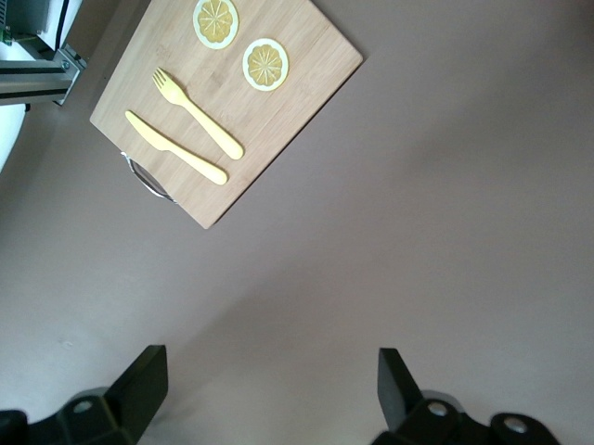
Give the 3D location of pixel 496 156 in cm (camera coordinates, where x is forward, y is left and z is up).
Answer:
(43.2, -23.8, 8.2)

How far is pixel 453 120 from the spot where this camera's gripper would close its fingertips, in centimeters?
37.7

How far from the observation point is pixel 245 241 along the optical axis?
56.9 centimetres

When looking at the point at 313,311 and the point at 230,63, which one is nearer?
the point at 230,63

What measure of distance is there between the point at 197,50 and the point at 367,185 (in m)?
0.283

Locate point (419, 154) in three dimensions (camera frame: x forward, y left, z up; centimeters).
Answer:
(45.4, -15.1, 8.8)

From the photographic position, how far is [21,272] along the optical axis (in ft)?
2.422

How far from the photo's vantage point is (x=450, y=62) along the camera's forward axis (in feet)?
1.331

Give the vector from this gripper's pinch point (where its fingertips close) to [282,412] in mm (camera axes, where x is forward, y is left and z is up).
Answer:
(540, 22, -311)

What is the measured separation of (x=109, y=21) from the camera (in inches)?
19.13

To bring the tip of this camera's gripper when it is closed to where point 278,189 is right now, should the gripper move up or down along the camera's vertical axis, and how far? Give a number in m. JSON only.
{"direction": "up", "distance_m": 0.110}

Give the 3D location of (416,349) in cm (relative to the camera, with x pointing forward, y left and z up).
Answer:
(57.0, -18.6, -20.0)

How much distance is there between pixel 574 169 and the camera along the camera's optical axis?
1.367ft

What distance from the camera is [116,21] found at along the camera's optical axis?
48.3cm

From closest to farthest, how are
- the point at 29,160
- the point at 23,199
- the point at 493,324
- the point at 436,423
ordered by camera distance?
1. the point at 436,423
2. the point at 493,324
3. the point at 29,160
4. the point at 23,199

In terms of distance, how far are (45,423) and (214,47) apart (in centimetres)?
44.8

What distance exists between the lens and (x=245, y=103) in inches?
18.57

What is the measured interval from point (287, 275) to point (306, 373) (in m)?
0.202

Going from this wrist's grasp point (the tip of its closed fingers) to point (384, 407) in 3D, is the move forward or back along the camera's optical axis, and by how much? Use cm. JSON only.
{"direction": "back", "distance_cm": 2.8}

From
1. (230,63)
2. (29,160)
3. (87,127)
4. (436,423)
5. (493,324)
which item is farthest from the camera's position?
(29,160)

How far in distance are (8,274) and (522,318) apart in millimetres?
964

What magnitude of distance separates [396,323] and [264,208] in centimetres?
27.2

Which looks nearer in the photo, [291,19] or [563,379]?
[291,19]

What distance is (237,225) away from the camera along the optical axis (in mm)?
561

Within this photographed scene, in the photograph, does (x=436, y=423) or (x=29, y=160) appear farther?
(x=29, y=160)

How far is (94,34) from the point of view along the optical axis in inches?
19.62

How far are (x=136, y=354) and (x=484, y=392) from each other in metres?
0.661
